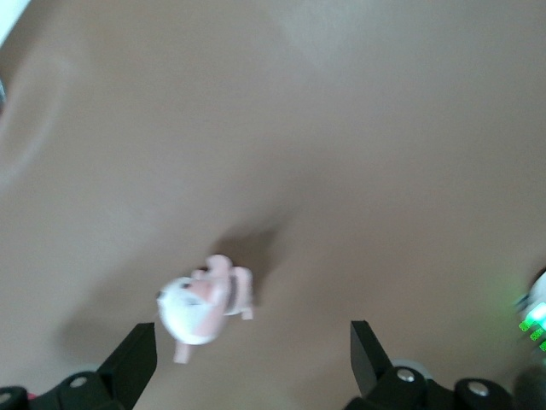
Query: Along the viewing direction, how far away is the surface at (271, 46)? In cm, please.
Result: about 52.8 centimeters
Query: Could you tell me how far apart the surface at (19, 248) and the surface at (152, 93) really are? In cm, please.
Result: about 44.6 centimeters
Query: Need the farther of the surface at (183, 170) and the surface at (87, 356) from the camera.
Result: the surface at (87, 356)
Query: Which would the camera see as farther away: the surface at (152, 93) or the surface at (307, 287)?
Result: the surface at (307, 287)
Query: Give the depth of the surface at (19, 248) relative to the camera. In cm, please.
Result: about 68.3 centimeters
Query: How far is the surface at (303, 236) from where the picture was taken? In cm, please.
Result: about 63.1 centimeters
